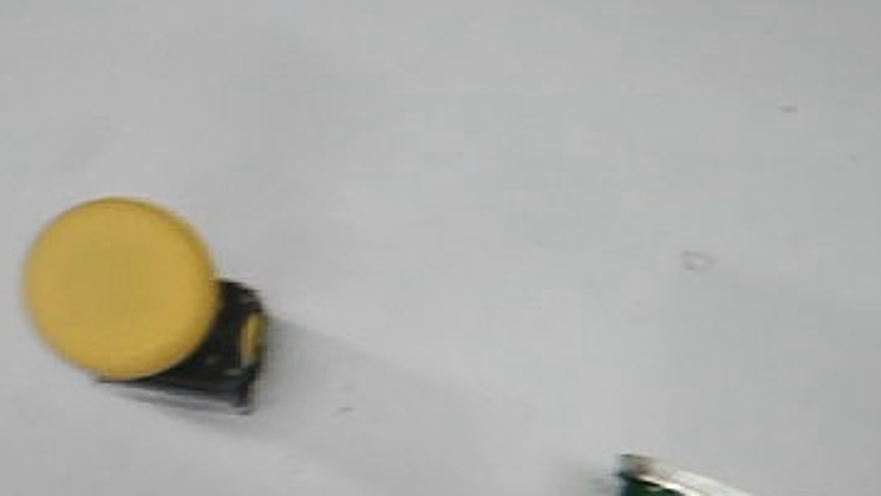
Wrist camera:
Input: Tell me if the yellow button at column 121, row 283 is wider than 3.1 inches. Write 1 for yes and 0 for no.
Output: 0
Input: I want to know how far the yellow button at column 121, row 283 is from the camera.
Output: 9.8 inches
